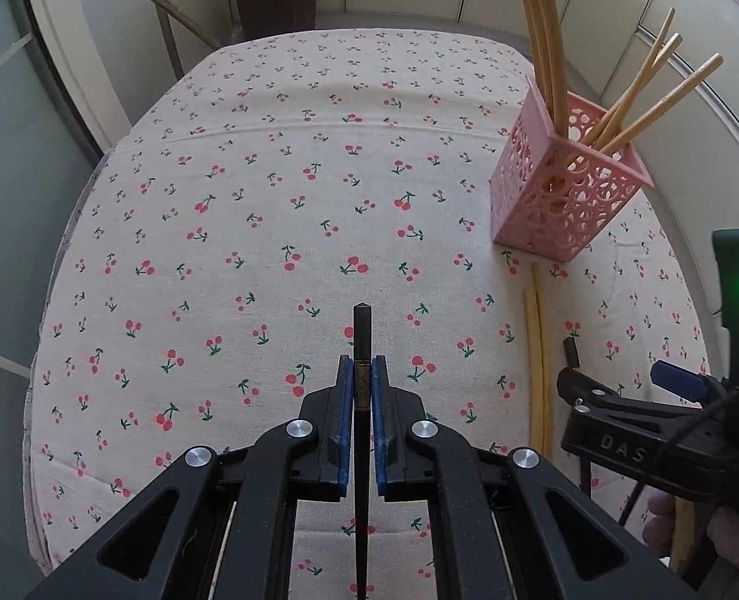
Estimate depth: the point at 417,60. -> 31.4 cm.
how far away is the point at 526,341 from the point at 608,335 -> 8.1 cm.
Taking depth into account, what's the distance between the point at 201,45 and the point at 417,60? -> 70.3 cm.
